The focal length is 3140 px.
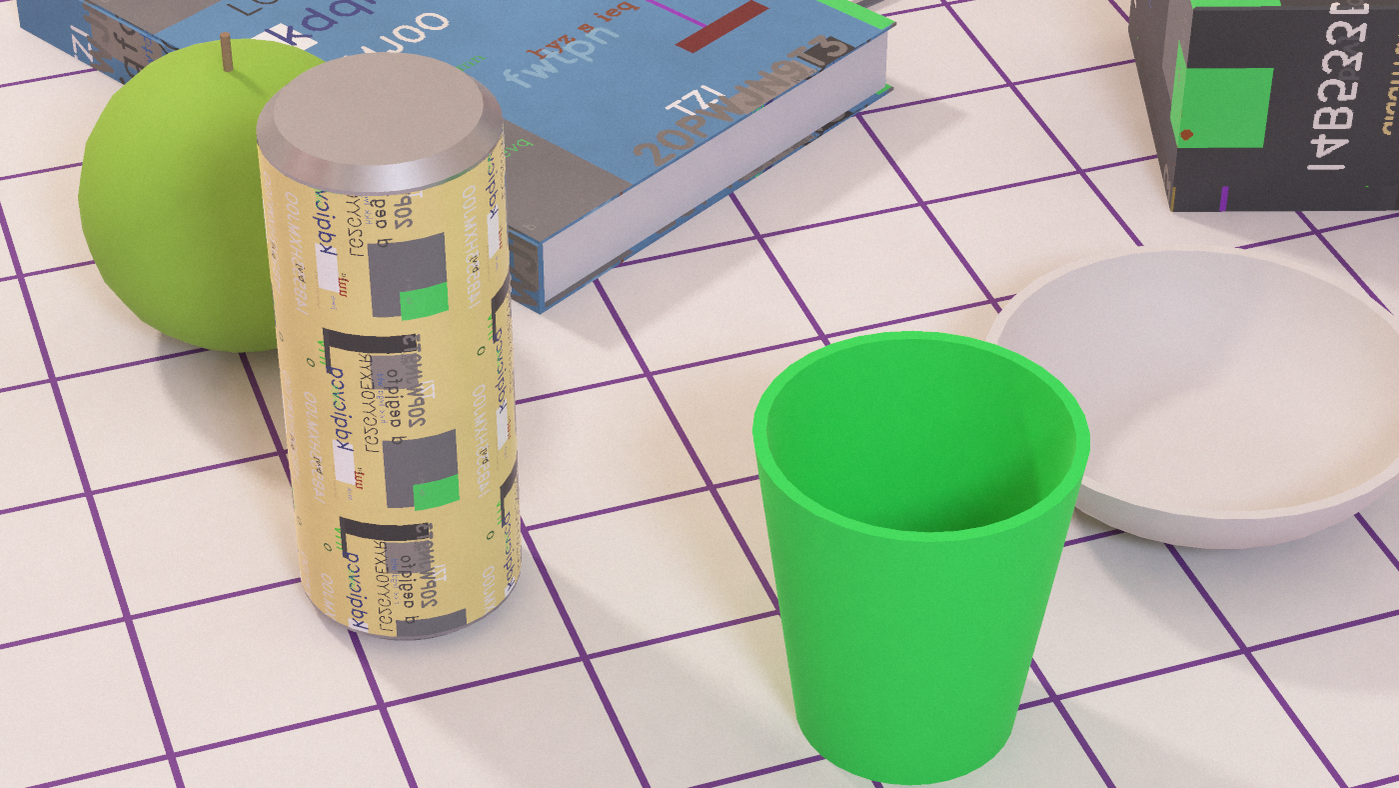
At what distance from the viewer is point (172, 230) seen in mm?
778

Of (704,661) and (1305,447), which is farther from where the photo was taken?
(1305,447)

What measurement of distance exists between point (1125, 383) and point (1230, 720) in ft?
0.39

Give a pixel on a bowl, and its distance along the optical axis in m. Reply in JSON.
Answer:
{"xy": [1217, 390], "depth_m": 0.809}

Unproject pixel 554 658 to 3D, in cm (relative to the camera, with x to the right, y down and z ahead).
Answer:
(-3.4, 6.2, 73.4)

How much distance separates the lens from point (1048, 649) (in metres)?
0.74

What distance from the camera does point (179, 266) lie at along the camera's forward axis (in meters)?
0.78

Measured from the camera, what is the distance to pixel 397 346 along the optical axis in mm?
681

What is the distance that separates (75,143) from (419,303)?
0.870 ft

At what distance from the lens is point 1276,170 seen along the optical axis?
87.0cm

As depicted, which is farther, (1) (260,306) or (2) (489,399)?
(1) (260,306)

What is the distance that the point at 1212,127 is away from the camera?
861 millimetres

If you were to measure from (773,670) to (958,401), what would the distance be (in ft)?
0.26

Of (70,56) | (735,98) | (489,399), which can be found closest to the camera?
(489,399)

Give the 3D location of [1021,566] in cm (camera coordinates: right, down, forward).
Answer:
(6.8, 3.6, 65.9)

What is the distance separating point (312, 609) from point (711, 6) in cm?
25.9

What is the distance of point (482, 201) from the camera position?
2.204 ft

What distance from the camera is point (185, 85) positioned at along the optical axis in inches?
31.08

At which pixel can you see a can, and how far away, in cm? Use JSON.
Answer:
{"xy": [395, 340], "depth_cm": 67.9}
